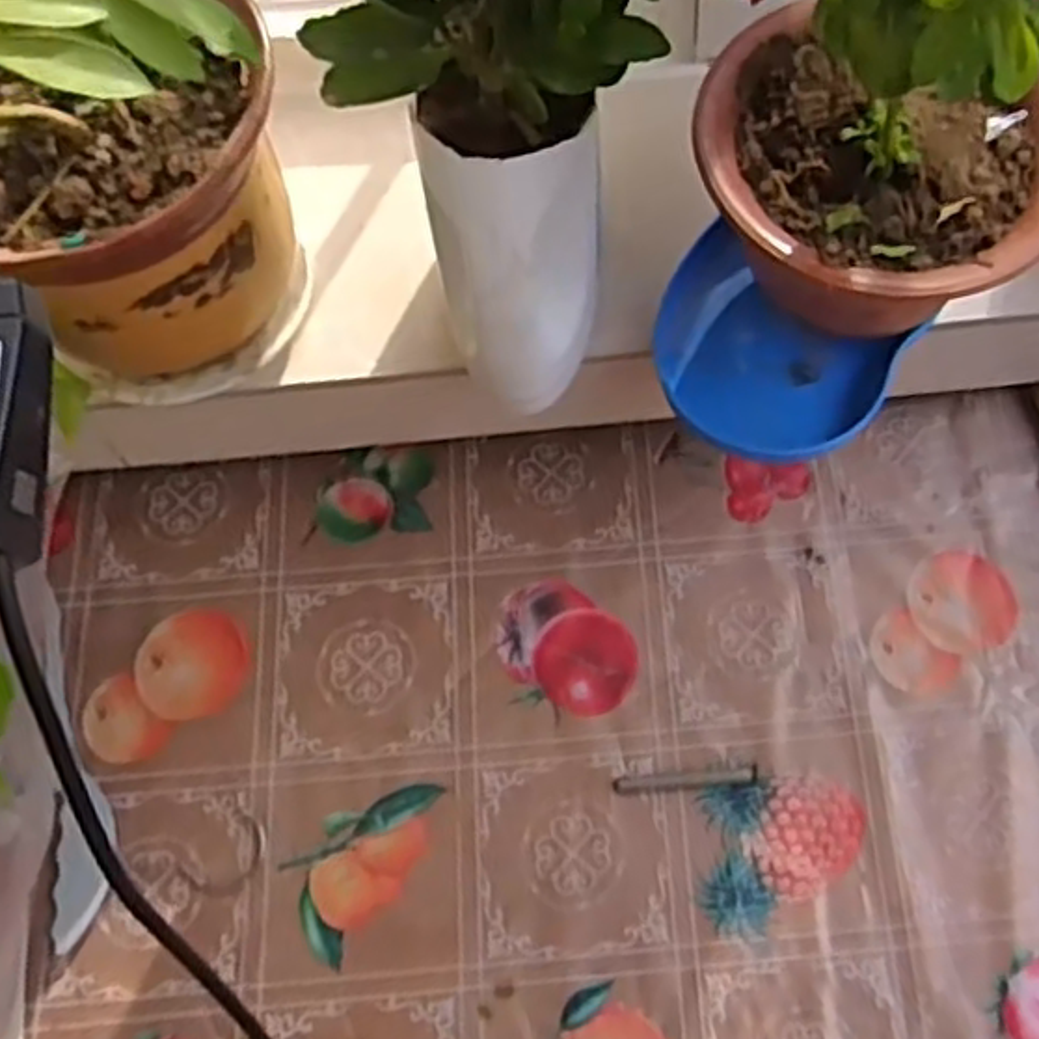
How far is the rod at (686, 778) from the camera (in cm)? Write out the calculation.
Opposite edges: (611, 787), (761, 774)
True size ≈ 9.1 cm
Size in the image = √((761 - 611)² + (787 - 774)²) = 151 px
Focal length ≈ 1090 px
Distance from the camera = focal length × true size / size in the image = 1090 × 9.1 / 151 = 65.7 cm
